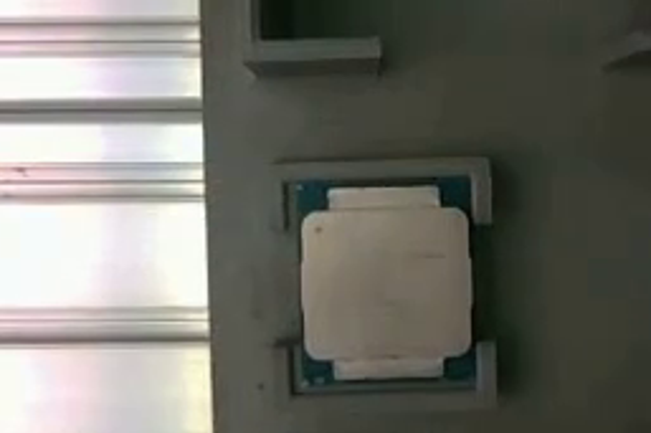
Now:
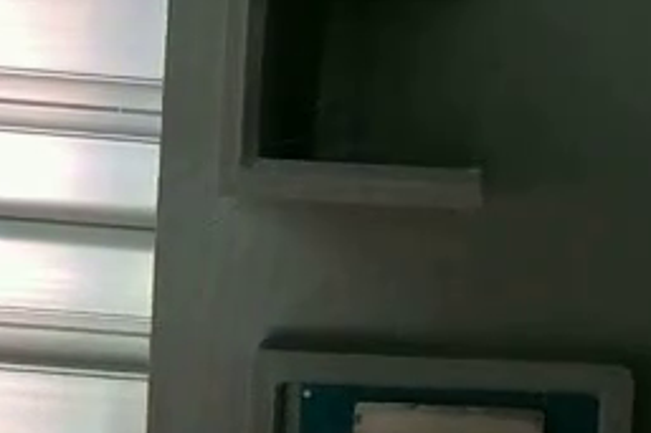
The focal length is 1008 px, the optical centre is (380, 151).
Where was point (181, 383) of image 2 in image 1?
[224, 187]
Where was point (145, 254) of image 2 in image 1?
[193, 125]
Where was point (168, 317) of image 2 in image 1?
[214, 149]
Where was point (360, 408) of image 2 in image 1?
[331, 192]
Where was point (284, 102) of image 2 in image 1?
[271, 16]
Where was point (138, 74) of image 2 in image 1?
[179, 15]
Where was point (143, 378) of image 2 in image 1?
[198, 200]
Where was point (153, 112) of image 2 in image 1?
[190, 38]
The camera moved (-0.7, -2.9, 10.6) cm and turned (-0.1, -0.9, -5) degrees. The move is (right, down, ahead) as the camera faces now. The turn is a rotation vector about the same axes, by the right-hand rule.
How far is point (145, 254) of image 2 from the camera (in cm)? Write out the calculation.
Match in image 1: (193, 125)
Lens distortion: small
With the camera's turn undone = (193, 125) rotated by (0.1, 0.9, 5) degrees = (212, 108)
Disparity in y = 108 - 254 = -146 px
Pixels from centre = 108 - 151 = -43 px
Depth = (focal length * move down - pixels from centre * move ahead) / disparity = (1008 * (-2.9) - (-43) * 10.6) / (-146) = (-2923.2 - (-455.8)) / (-146) = -2467.4 / (-146) = 16.9 cm
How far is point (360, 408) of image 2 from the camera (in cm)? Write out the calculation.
Match in image 1: (331, 192)
Lens distortion: small
With the camera's turn undone = (331, 192) rotated by (0.1, 0.9, 5) degrees = (344, 186)
Disparity in y = 186 - 408 = -222 px
Pixels from centre = 186 - 151 = 35 px
Depth = (focal length * move down - pixels from centre * move ahead) / disparity = (1008 * (-2.9) - 35 * 10.6) / (-222) = (-2923.2 - 371) / (-222) = -3294.2 / (-222) = 14.8 cm
